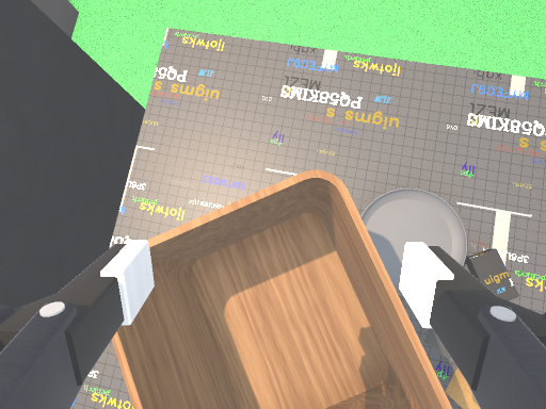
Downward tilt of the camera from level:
80°
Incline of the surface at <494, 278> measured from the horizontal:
0°
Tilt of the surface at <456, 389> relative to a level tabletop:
90°
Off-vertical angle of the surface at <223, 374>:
2°
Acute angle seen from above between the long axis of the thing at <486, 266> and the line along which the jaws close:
69°
